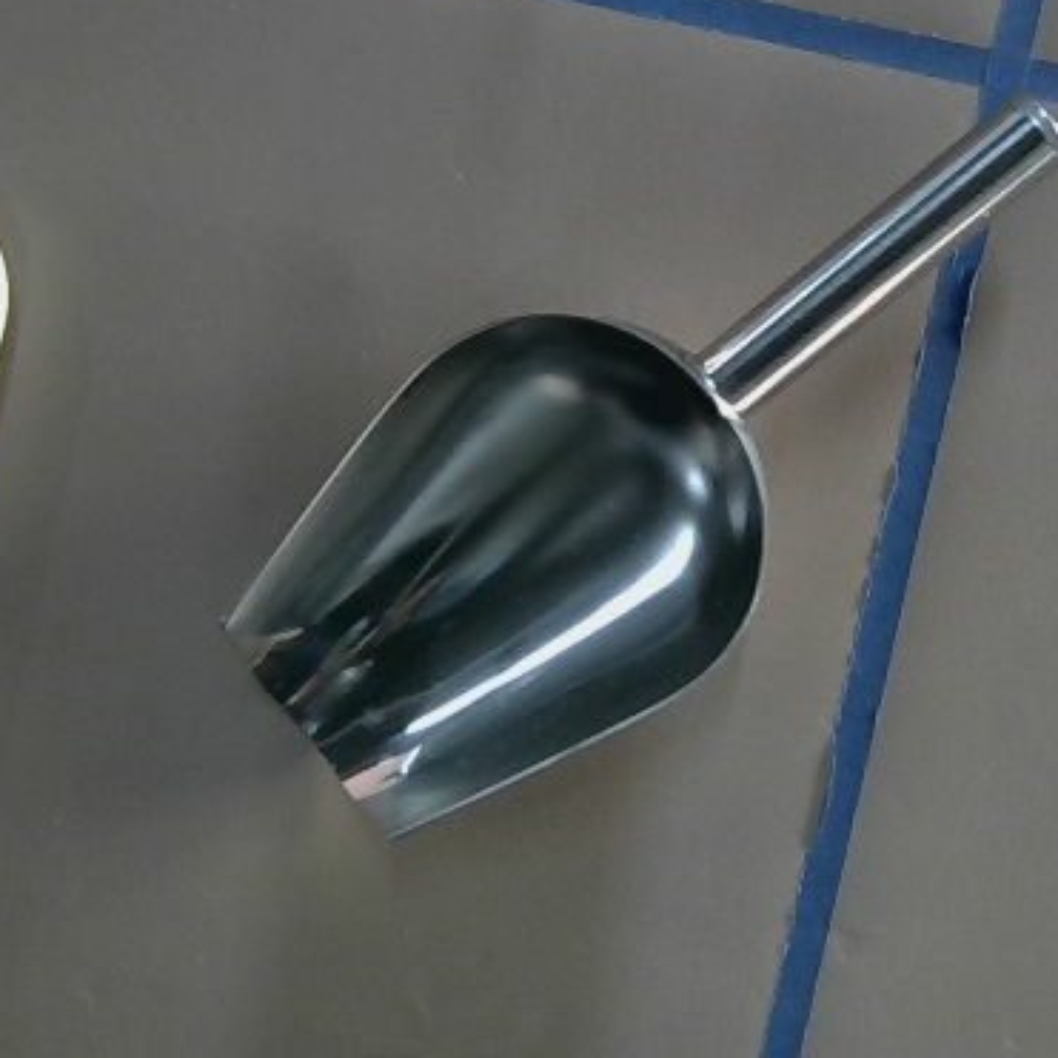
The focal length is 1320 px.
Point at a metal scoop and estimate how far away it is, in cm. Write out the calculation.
Location: (523, 560)
Endpoints: (303, 725), (1056, 128)
Size in pixels = √((1056 − 303)² + (725 − 128)²) = 961 px
Real size ≈ 23.6 cm
Depth = focal length × real size ÷ size in pixels = 1320 × 23.6 ÷ 961 = 32.4 cm
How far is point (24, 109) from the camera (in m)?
0.35
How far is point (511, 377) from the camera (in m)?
0.31
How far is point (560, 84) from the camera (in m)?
0.35
